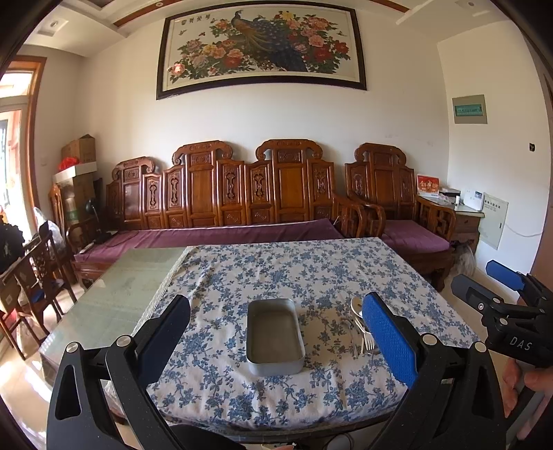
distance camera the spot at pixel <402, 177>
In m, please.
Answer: 1.601 m
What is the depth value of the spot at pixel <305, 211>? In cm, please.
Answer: 164.2 cm
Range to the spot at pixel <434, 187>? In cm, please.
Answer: 157.9 cm
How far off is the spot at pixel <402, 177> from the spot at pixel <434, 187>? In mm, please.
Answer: 398 mm
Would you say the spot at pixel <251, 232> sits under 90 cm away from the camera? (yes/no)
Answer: No
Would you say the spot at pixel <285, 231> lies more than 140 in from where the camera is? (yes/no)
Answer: No
